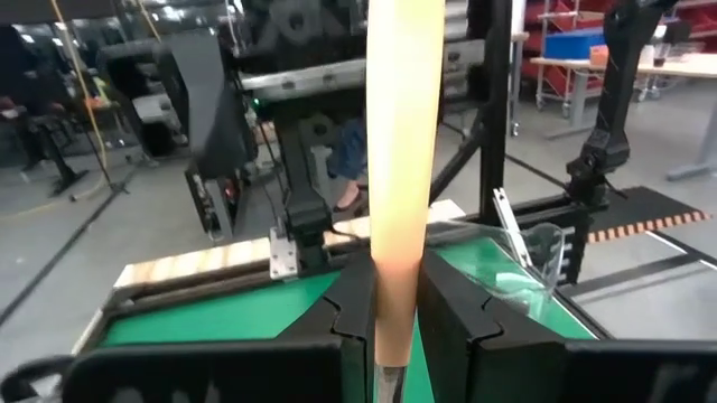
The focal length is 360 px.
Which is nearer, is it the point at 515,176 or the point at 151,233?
the point at 151,233

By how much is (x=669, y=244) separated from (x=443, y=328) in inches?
106.72

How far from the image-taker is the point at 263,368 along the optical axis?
0.035 meters

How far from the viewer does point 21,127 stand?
342.9 centimetres

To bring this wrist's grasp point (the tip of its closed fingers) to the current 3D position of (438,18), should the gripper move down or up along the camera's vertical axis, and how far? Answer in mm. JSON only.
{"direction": "up", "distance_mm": 56}

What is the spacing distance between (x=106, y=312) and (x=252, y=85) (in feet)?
2.101

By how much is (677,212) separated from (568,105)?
2.120 meters

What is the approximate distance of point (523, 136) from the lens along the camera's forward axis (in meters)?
3.753

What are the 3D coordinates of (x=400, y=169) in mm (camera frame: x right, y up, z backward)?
(8, 8, -81)

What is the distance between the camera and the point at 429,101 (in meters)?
0.075

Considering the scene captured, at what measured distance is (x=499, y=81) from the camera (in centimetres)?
60.6

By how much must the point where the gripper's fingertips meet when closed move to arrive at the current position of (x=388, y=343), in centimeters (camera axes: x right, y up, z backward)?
(-0.3, -1.9, 1.1)

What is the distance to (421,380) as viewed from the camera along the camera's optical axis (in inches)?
18.20

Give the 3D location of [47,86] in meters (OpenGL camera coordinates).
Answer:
(-2.832, 1.065, -3.228)

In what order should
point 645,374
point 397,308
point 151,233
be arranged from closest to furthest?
point 645,374 → point 397,308 → point 151,233

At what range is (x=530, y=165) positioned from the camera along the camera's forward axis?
308.3 cm

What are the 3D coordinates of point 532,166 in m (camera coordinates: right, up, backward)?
(1.440, 0.328, -3.052)

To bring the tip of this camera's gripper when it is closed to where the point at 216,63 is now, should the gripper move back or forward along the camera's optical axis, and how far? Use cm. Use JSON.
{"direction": "forward", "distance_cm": 3.9}

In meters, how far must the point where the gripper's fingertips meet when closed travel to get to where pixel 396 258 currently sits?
0.020

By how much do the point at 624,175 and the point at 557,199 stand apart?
2.599 m

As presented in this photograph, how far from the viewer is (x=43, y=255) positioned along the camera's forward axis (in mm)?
2518

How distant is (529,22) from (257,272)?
15.384 ft

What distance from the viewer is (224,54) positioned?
0.158 meters

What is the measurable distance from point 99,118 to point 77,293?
2.288m

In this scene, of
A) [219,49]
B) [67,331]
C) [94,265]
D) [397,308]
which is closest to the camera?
[397,308]

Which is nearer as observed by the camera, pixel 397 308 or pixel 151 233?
pixel 397 308
